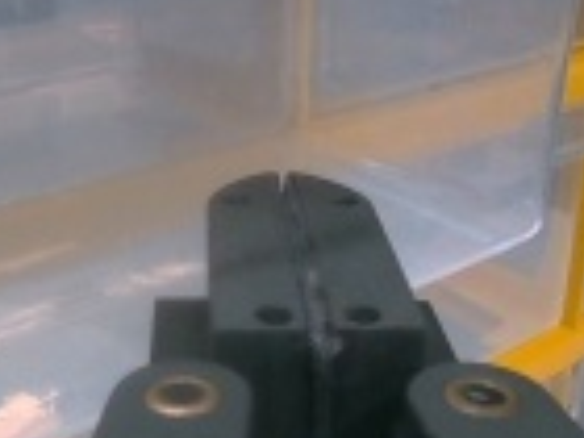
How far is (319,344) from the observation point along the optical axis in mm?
87

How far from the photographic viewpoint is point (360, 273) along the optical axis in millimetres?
96

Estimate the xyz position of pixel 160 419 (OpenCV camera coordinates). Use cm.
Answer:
(-1.1, 1.6, 7.2)

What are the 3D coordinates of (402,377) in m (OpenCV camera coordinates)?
(0.010, 0.015, 0.088)

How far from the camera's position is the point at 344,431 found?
8.7 centimetres

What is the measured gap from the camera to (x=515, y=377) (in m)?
0.081

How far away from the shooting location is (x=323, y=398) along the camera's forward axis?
0.285 ft

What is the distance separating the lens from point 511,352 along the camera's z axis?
0.972 feet

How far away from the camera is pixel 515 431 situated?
7.3cm

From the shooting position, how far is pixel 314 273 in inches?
3.86

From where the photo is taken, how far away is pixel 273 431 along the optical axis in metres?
0.087
